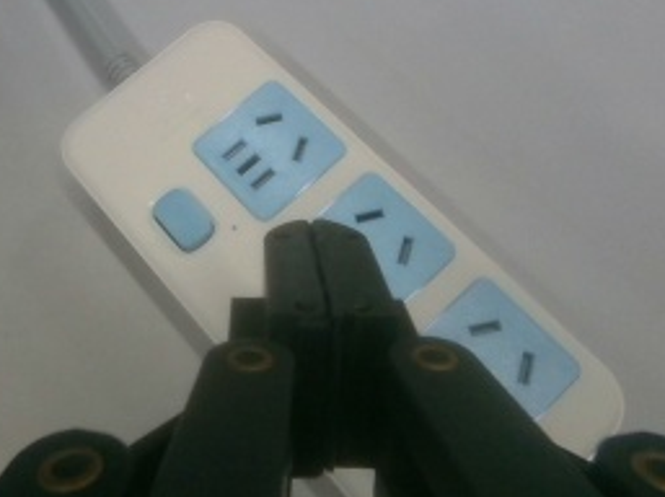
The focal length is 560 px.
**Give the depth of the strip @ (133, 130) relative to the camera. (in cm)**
17 cm.

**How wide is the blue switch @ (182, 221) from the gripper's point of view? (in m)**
0.02 m.

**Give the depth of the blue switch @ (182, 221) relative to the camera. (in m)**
0.16 m.

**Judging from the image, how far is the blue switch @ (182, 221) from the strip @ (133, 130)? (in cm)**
3 cm.

